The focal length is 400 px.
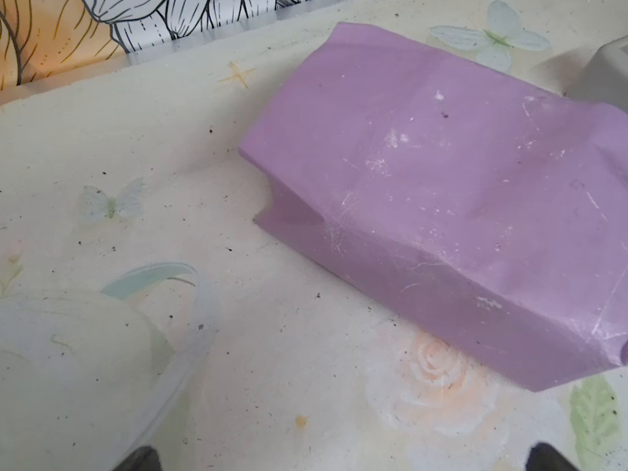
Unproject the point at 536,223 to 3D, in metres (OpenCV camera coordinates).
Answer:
(0.108, -0.006, 0.188)

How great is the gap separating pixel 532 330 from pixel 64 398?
0.799 ft

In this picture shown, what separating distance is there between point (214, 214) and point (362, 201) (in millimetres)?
126

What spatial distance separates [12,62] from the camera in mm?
363

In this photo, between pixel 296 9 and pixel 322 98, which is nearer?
pixel 322 98

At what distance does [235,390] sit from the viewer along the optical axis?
0.230m

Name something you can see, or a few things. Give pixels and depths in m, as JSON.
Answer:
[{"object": "paper", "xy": [457, 193], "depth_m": 0.200}]

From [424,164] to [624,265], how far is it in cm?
10.4

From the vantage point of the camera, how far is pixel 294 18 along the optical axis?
40.0 centimetres

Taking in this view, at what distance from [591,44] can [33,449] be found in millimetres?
537

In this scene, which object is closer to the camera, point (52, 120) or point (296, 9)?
point (52, 120)

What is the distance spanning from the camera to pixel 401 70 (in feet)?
0.822

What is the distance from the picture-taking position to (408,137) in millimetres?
221

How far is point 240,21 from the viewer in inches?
16.66

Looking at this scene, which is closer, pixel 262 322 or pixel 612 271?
pixel 612 271

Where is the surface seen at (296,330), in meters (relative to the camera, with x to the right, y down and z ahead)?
(-0.010, 0.054, 0.246)

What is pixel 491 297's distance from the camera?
6.88 inches

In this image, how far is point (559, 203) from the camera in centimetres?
19.0
